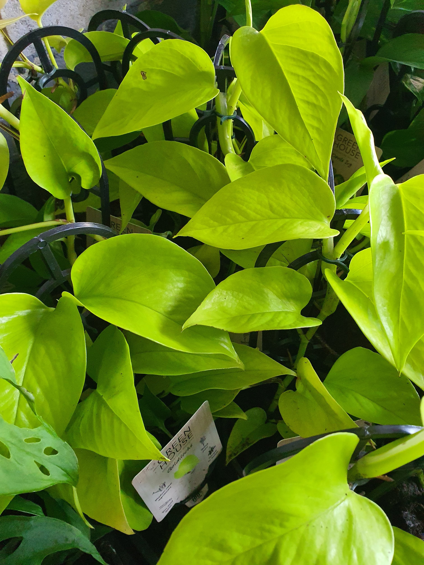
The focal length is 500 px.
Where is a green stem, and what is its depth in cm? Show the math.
Position in the image: (70, 237)
Edges: (68, 196), (72, 265)
Size in the image = sqrt((72 - 68)^2 + (265 - 196)^2) = 69 px
True size: about 6.7 cm
Depth = focal length * true size / size in the image = 500 * 6.7 / 69 = 48.6 cm
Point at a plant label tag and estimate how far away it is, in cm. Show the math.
Position in the image: (180, 465)
Edges: (148, 508), (212, 418)
Size in the image = sqrt((212 - 148)^2 + (508 - 418)^2) = 110 px
True size: about 10.1 cm
Depth = focal length * true size / size in the image = 500 * 10.1 / 110 = 45.9 cm
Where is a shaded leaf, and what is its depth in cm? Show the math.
Position in the image: (248, 432)
Edges: (225, 458), (266, 415)
Size in the image = sqrt((266 - 225)^2 + (458 - 415)^2) = 59 px
True size: about 6.3 cm
Depth = focal length * true size / size in the image = 500 * 6.3 / 59 = 53.4 cm
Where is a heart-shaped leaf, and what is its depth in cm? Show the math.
Position in the image: (290, 87)
Edges: (272, 16), (326, 177)
Size in the image = sqrt((326 - 272)^2 + (177 - 16)^2) = 170 px
True size: about 12.7 cm
Depth = focal length * true size / size in the image = 500 * 12.7 / 170 = 37.4 cm
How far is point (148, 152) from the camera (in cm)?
48.2
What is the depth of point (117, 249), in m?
0.42
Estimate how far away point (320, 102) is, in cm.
36.3
